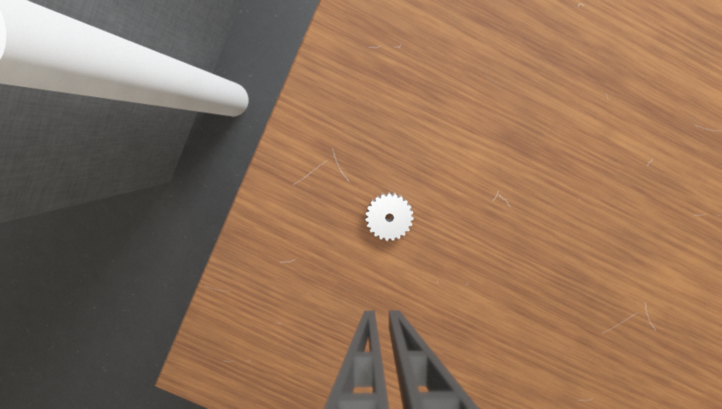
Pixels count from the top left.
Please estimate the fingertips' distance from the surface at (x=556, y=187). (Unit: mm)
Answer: 315
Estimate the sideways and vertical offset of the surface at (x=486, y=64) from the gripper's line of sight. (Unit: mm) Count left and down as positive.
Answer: [-119, -130]
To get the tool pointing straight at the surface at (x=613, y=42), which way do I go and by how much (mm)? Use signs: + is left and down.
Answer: [-236, -149]
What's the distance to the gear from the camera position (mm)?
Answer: 367
